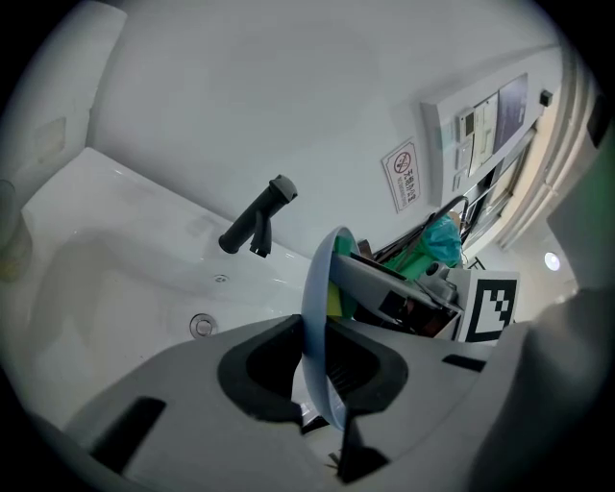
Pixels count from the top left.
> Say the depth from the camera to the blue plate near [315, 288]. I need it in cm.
Looks like 10.2 cm.
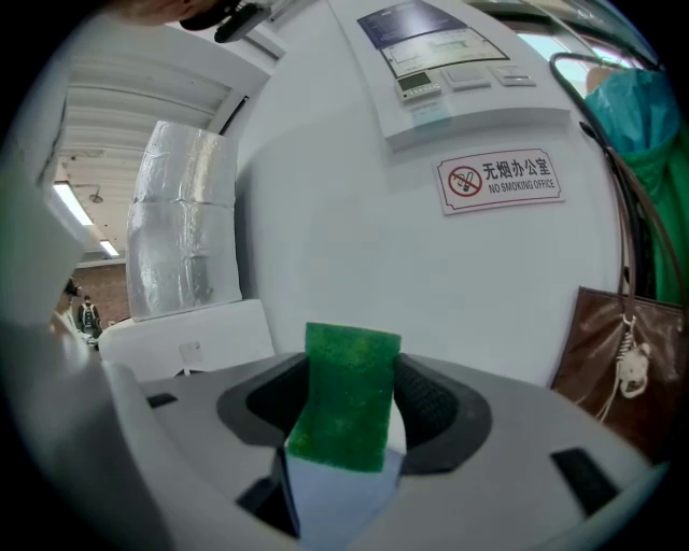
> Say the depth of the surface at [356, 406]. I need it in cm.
Looks like 7.7 cm.
